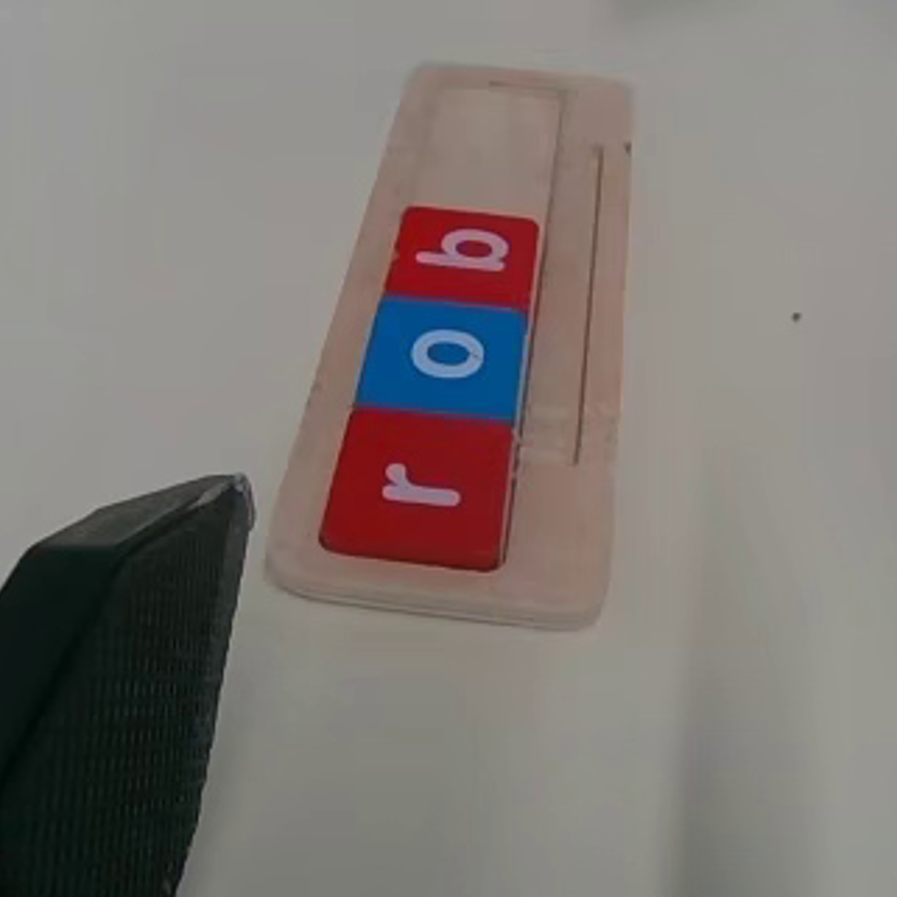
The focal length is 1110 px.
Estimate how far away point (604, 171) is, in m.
0.307
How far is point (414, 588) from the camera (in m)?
0.209
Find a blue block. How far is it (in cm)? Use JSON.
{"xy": [442, 359], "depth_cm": 23.7}
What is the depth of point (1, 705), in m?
0.063
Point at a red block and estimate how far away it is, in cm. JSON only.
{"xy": [417, 493], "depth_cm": 21.5}
